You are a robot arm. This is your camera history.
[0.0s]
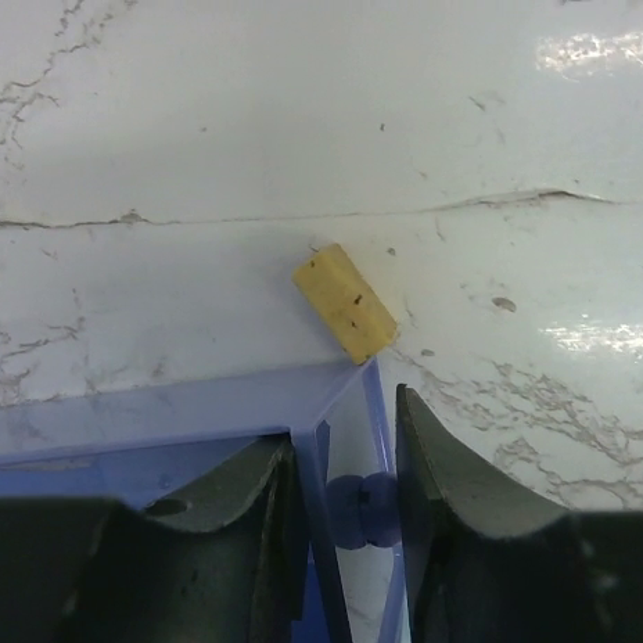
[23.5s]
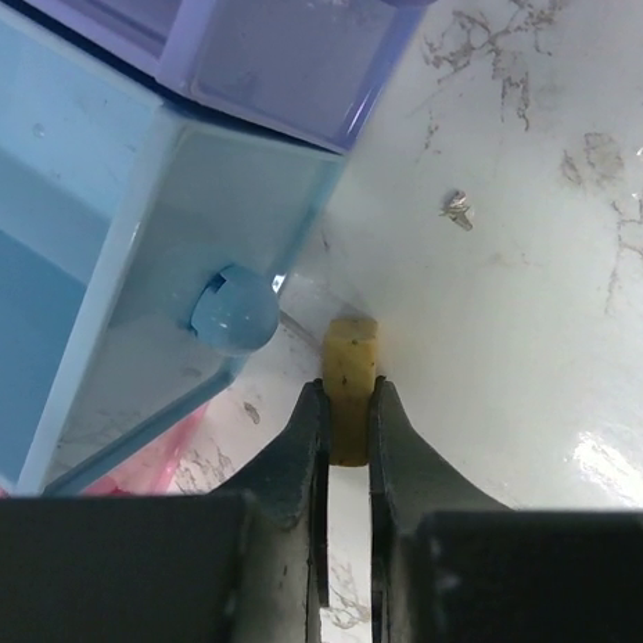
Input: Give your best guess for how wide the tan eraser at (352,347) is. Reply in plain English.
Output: Side to side, the width of the tan eraser at (352,347) is about 1.2 centimetres.
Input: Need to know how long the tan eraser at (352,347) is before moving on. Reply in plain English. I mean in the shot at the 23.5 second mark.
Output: The estimated length of the tan eraser at (352,347) is 4.0 centimetres.
